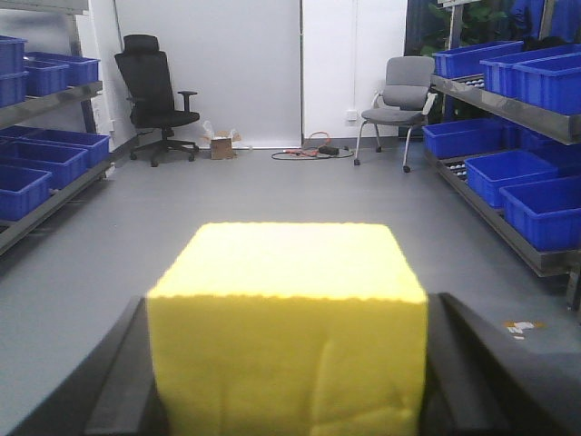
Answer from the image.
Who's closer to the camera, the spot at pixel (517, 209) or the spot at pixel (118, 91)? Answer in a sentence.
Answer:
When the spot at pixel (517, 209) and the spot at pixel (118, 91) are compared by distance to the camera, the closer is the spot at pixel (517, 209).
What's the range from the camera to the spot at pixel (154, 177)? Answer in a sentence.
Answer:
The spot at pixel (154, 177) is at a depth of 11.9 ft.
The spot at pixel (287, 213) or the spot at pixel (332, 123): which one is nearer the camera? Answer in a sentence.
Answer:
Between the spot at pixel (287, 213) and the spot at pixel (332, 123), the one more in the foreground is the spot at pixel (287, 213).
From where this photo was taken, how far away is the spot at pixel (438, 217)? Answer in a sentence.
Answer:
The estimated depth of the spot at pixel (438, 217) from the camera is 8.9 ft.
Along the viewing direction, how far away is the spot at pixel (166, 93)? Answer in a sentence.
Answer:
The distance between the lens and the spot at pixel (166, 93) is 13.2 ft.
